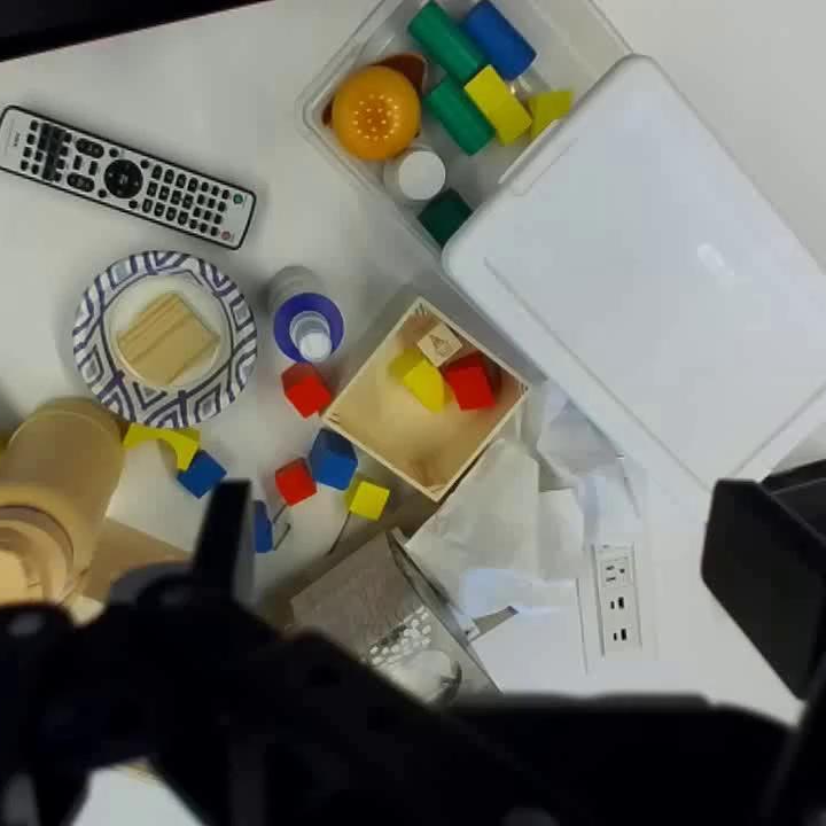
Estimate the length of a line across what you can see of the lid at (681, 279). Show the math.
True size ~ 19.9 cm
Endpoints: (564, 389), (766, 200)
Size in the image = sqrt((766 - 564)**2 + (389 - 200)**2) = 277 px
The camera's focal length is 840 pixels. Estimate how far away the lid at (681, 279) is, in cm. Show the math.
Depth = focal length * true size / size in the image = 840 * 19.9 / 277 = 60.3 cm
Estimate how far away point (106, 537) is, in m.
0.75
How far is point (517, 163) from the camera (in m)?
0.59
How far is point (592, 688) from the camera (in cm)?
89.1
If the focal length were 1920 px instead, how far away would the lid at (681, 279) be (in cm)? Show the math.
Depth = focal length * true size / size in the image = 1920 * 19.9 / 277 = 137.9 cm
